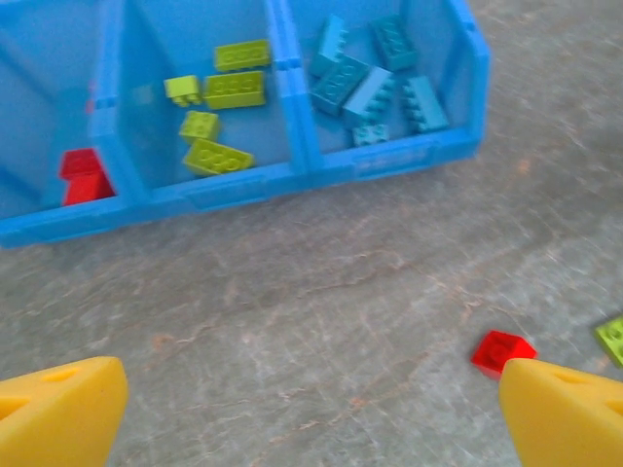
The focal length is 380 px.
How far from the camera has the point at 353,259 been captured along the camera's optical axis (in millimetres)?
352

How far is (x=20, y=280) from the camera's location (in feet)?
1.255

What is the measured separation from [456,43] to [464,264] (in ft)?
0.616

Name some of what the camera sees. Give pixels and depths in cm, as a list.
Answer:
- loose red brick [503, 351]: 28.3 cm

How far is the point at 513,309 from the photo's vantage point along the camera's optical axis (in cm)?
31.9

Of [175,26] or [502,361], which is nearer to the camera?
[502,361]

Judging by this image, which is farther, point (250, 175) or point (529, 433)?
point (250, 175)

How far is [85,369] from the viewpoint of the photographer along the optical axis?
3.22 inches

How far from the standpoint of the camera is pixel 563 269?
328mm

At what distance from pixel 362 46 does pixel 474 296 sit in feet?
1.022

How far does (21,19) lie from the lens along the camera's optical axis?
1.292ft

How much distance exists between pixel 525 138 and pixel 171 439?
0.428m

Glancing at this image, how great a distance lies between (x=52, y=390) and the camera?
0.072 metres

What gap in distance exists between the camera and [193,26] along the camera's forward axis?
42.9cm

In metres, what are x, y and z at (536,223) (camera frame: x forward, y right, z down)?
(0.346, 0.210, -0.010)

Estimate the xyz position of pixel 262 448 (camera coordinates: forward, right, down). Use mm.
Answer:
(300, -35, 169)

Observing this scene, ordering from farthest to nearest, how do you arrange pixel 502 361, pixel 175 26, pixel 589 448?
pixel 175 26 > pixel 502 361 > pixel 589 448

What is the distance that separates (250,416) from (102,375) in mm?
254
